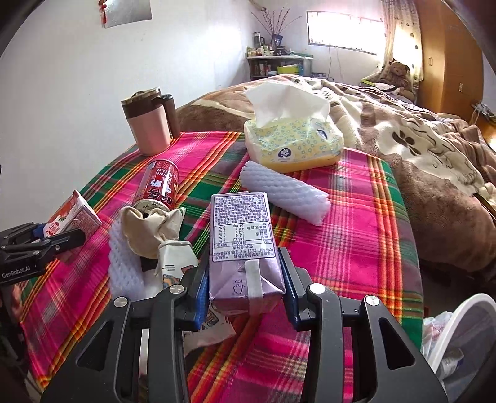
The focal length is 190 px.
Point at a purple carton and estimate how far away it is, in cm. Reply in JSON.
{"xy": [245, 276], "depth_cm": 8.8}
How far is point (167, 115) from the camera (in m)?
0.309
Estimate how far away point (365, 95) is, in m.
0.790
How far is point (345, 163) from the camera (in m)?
0.271
